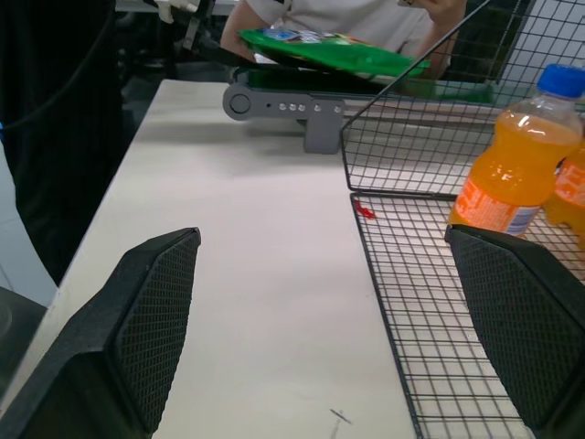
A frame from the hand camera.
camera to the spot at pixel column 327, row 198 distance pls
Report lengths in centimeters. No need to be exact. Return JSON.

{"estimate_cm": 37}

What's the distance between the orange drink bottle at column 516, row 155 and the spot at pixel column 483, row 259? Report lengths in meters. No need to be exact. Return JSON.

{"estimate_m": 0.23}

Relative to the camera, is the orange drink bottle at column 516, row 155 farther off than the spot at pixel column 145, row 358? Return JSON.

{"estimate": true}

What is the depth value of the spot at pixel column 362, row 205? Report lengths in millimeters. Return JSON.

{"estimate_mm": 368}

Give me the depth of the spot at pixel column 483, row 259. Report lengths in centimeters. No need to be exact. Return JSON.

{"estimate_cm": 9}

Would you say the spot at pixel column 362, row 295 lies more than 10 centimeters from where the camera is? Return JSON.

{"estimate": true}

